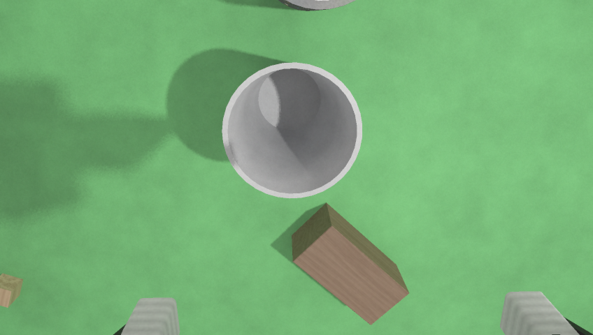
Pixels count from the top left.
distance the cup at (x=292, y=130) to the block at (x=347, y=264) = 11.4 centimeters
pixel (x=105, y=205) → pixel (x=506, y=313) length = 33.8 centimeters
estimated depth of the block at (x=347, y=264) = 33.8 centimeters
estimated depth of the cup at (x=292, y=130) = 34.1 centimeters
pixel (x=534, y=27) depth = 32.5 centimeters
range to pixel (x=403, y=151) = 35.4 centimeters
pixel (x=410, y=307) camera range = 40.6 centimeters
pixel (x=522, y=274) observed depth = 39.8 centimeters
